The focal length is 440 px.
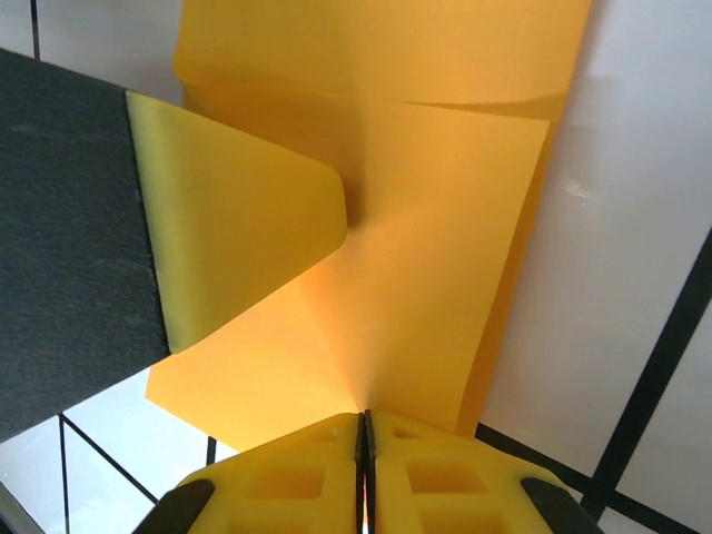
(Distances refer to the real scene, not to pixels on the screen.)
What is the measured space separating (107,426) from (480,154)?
0.184 metres

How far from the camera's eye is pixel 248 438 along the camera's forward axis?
0.130 m

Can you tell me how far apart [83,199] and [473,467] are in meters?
0.067

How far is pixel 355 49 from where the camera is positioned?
0.088 m

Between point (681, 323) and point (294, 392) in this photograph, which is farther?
point (294, 392)

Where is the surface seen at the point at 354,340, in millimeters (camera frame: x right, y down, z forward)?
(0, 16, 102)

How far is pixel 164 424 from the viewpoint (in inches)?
6.19

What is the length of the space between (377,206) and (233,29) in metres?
0.057

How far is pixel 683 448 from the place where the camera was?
72 millimetres

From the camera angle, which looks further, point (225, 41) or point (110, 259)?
point (225, 41)

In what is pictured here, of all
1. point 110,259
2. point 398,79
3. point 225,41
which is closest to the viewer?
point 110,259

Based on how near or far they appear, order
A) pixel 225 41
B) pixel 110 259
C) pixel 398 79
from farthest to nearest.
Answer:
1. pixel 225 41
2. pixel 398 79
3. pixel 110 259

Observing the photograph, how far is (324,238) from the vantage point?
8.2 centimetres

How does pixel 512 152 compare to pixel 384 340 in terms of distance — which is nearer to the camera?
pixel 512 152

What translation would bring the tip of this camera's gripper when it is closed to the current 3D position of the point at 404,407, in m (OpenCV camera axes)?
(0.009, -0.004, 0.005)

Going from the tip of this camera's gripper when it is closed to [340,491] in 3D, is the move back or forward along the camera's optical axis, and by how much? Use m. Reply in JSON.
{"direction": "back", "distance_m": 0.032}

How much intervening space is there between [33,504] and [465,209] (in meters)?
0.302

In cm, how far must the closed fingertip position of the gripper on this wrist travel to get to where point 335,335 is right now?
2.4

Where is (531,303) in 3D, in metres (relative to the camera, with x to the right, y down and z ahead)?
(0.032, 0.006, 0.081)

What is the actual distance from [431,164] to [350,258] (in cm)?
2.7

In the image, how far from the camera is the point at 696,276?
2.62 inches

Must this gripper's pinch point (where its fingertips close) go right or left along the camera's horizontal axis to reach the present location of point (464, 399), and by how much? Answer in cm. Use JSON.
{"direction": "right", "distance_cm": 2.0}

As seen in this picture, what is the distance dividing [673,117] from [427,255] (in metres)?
0.045

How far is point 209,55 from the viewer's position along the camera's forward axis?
0.356 feet

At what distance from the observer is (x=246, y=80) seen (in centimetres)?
10.4

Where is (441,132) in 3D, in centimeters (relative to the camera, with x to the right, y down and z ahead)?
(1.6, -2.6, 8.2)

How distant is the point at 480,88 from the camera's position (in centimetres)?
7.7
